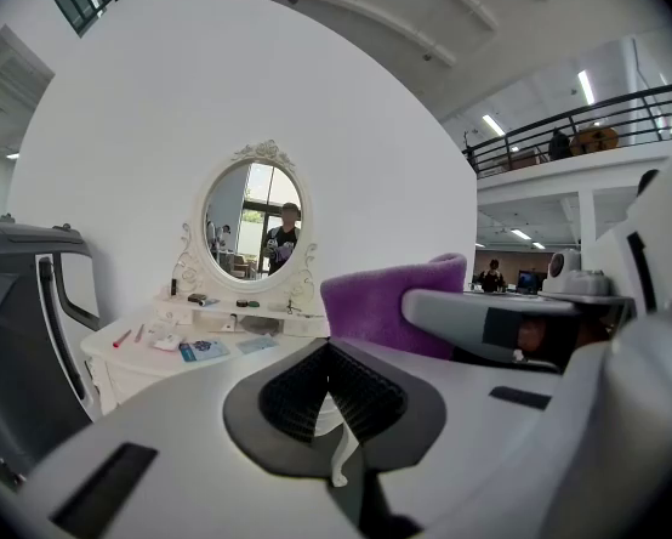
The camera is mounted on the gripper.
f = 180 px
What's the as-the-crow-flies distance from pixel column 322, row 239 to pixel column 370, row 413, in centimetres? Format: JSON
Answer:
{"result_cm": 81.1}
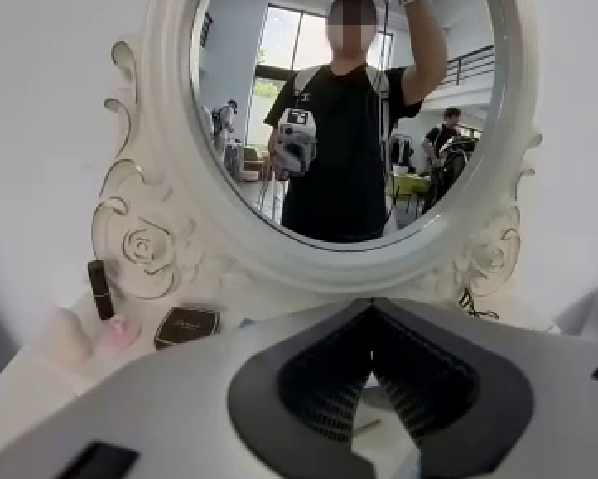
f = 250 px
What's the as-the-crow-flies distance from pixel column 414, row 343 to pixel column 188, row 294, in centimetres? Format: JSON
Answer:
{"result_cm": 32.4}
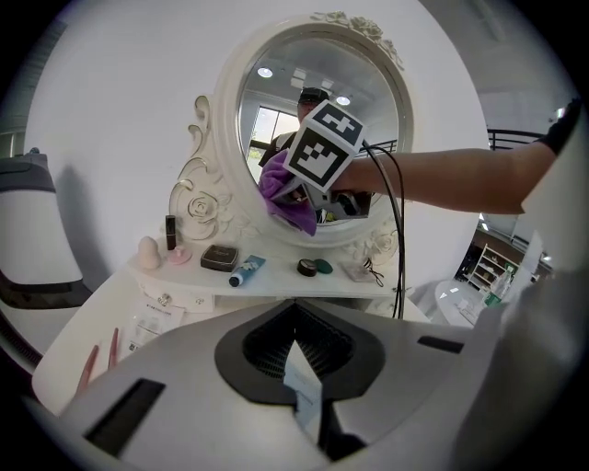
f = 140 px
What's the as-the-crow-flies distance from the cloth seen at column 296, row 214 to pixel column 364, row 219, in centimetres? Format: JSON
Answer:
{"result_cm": 20.5}
